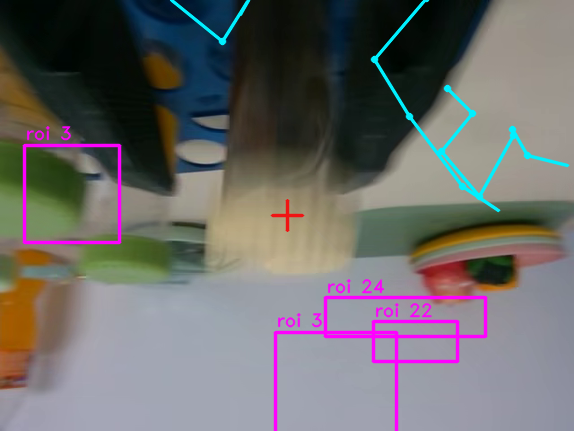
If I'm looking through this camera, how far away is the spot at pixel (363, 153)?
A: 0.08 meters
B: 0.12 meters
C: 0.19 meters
A: 0.08 meters
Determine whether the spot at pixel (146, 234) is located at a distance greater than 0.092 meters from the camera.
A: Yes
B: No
A: Yes
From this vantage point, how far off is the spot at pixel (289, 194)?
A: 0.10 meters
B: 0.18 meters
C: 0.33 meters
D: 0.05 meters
A: 0.10 meters
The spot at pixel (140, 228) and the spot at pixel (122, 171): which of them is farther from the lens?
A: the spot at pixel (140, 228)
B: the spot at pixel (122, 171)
A: the spot at pixel (140, 228)
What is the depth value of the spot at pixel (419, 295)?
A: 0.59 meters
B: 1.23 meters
A: 0.59 meters
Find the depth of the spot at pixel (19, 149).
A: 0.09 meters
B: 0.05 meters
A: 0.09 meters
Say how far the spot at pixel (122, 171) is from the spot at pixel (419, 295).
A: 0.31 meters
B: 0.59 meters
B: 0.59 meters
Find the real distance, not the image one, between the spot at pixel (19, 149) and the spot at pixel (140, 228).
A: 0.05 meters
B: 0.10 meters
A: 0.05 meters
